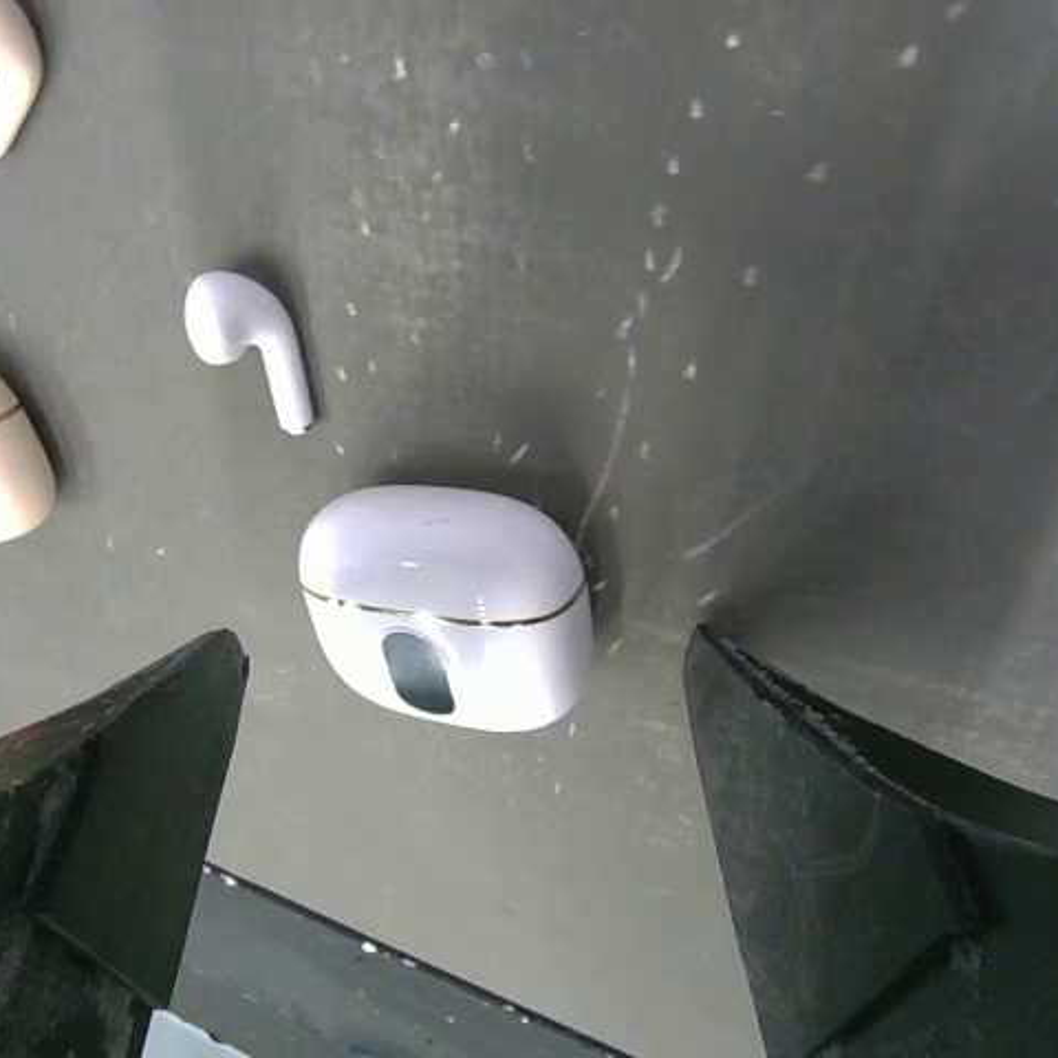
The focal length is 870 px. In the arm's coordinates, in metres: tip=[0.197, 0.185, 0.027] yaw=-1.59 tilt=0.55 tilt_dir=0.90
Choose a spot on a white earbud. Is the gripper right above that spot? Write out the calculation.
White earbud: at (232, 314)
Spot straight below the gripper: (463, 653)
Gap right in the image ≈ -0.047 m
Gap up in the image ≈ 0.050 m
Image right, in the arm's axes = (cos(yaw), sin(yaw)) = (cos(-1.59), sin(-1.59)) = (-0.019, -1.000)
Image up, in the arm's axes = (-sin(yaw), cos(yaw)) = (1.000, -0.019)
Move = gap right × image right + gap up × image up = -0.047 × (-0.019, -1.000) + 0.050 × (1.000, -0.019) = (0.051, 0.046) m
Target = tip + move = (0.197, 0.185) + (0.051, 0.046) = (0.248, 0.231) m
Distance to move = √(0.051² + 0.046²) = 0.069 m
Lined up (within 0.02 m)? 0.069 ≥ 0.02, so no
